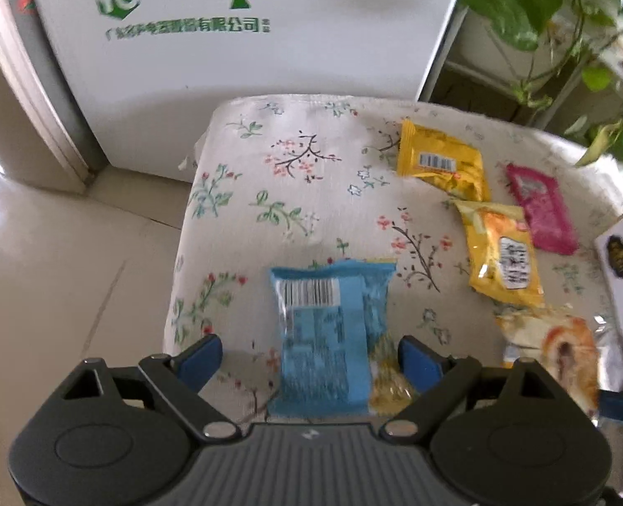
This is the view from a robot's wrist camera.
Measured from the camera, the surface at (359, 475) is 44 mm away.
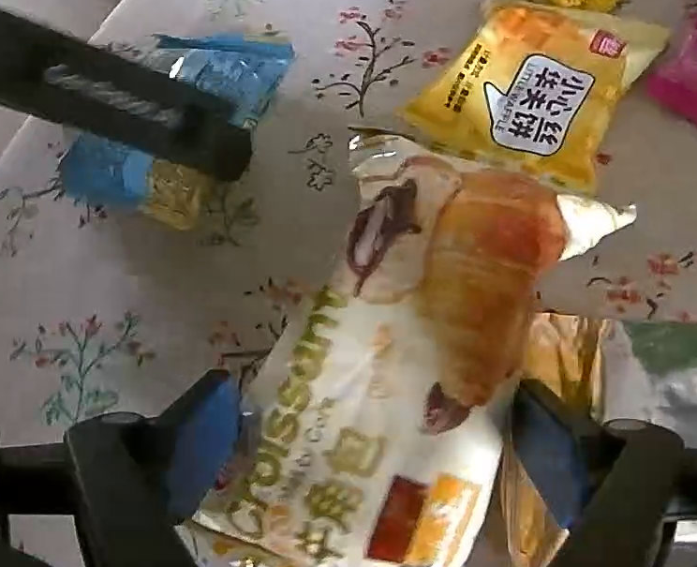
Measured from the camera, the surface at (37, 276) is 237 mm away.
